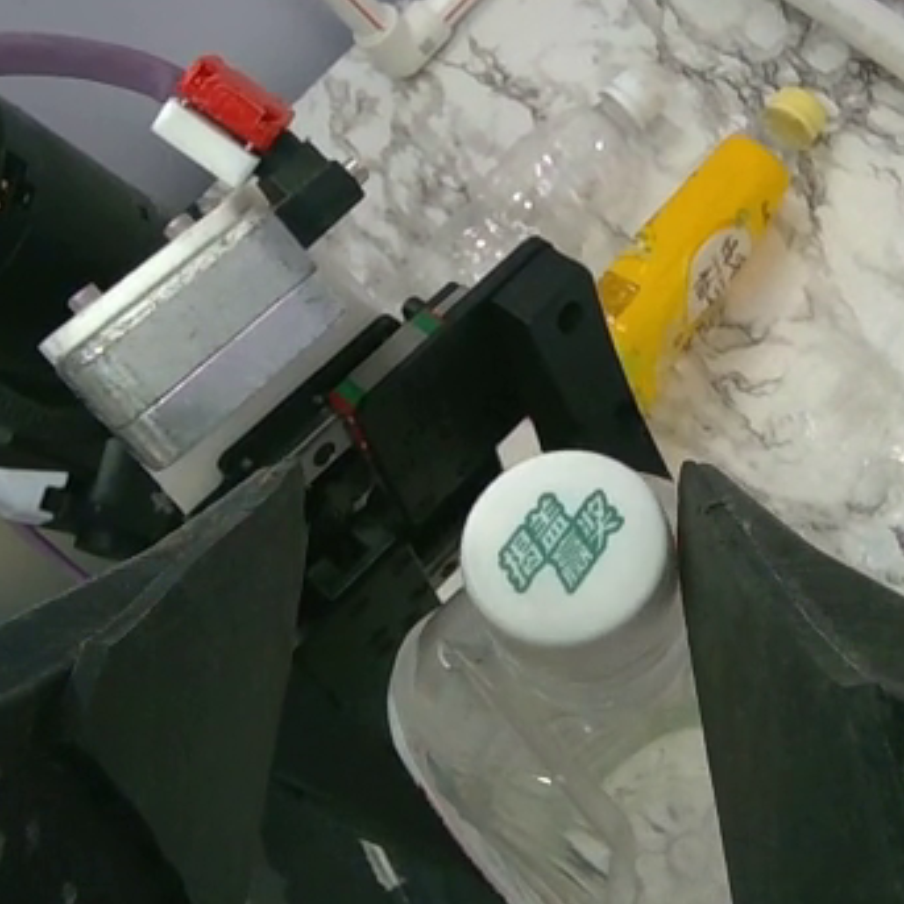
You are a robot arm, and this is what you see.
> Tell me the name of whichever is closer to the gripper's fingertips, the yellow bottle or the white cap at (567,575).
white cap
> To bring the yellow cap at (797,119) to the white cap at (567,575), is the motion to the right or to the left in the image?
left
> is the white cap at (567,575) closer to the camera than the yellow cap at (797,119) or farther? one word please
closer
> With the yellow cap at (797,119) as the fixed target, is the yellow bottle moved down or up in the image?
up
